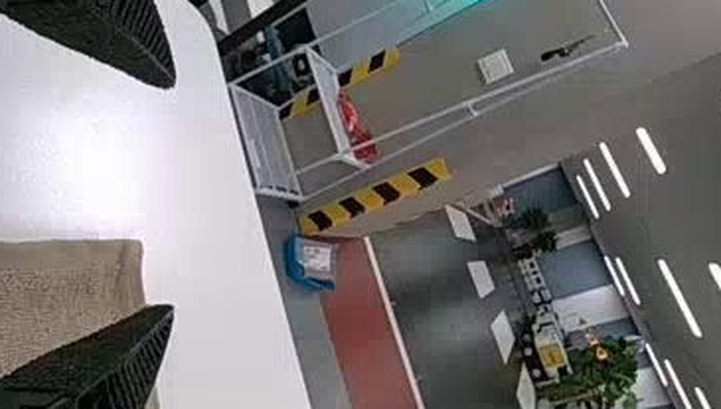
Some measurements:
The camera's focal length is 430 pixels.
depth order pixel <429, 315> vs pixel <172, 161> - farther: pixel <429, 315>
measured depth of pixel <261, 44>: 8.3 feet
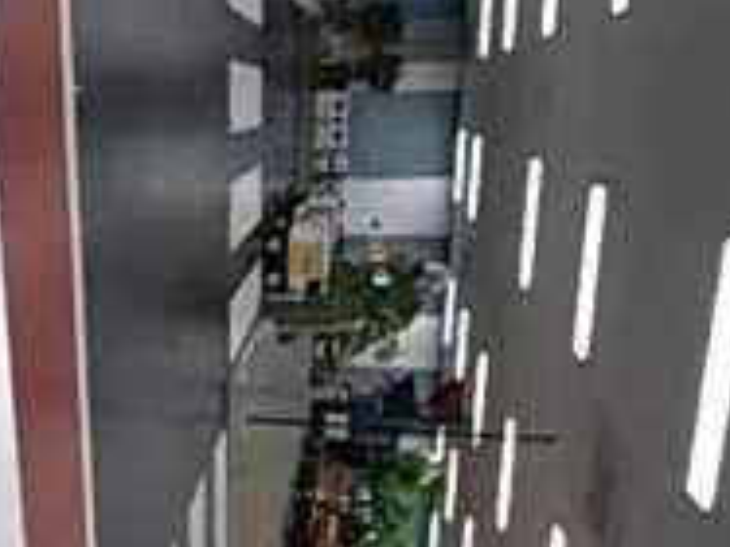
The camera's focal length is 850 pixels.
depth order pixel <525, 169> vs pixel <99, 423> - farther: pixel <525, 169>
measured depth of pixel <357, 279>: 32.2 feet
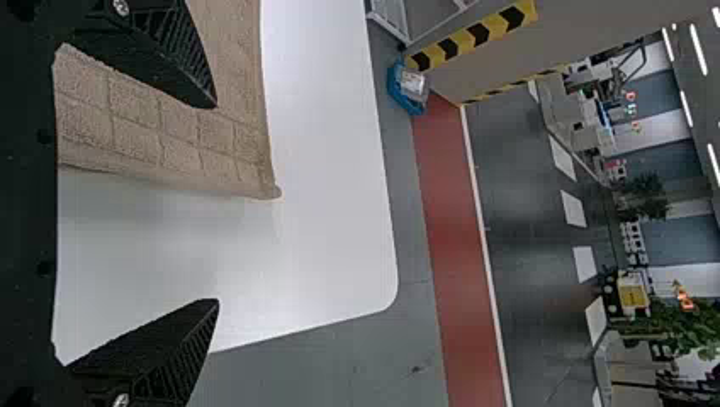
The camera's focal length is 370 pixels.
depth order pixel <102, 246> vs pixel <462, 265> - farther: pixel <462, 265>
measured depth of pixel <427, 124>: 8.2 feet
